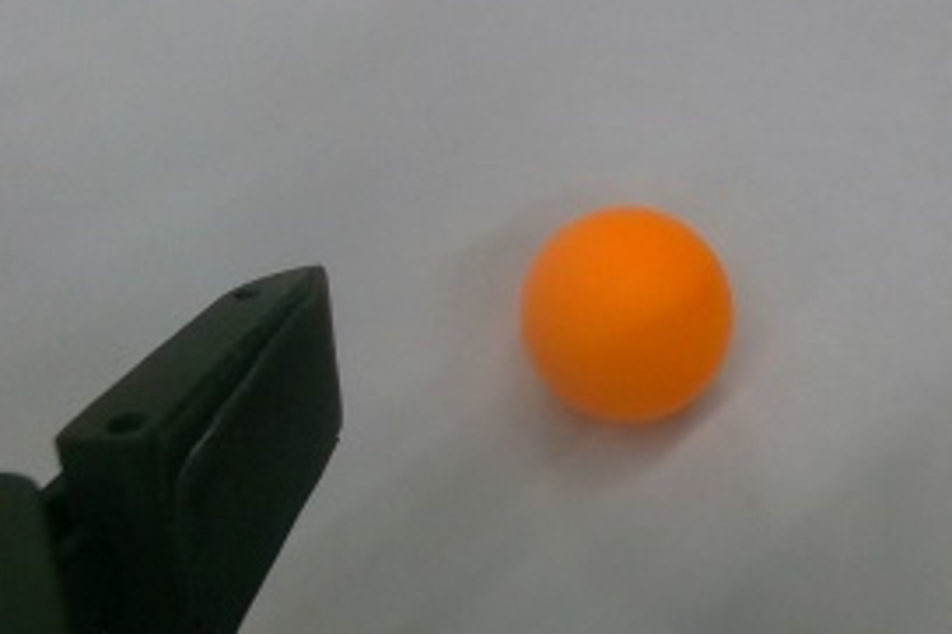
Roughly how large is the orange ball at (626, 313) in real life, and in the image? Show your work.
Real size: about 3.8 cm
Edge pixels: (626, 208), (626, 422)
Size in pixels = 422 - 208 = 214 px
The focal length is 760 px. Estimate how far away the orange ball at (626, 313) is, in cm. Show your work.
Distance from the camera = focal length * real size / size in pixels = 760 * 3.8 / 214 = 13.5 cm
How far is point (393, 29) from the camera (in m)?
0.191
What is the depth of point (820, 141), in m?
0.192
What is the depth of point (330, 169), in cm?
17.2
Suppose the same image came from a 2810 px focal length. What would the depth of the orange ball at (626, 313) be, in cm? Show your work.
Distance from the camera = focal length * real size / size in pixels = 2810 * 3.8 / 214 = 49.9 cm
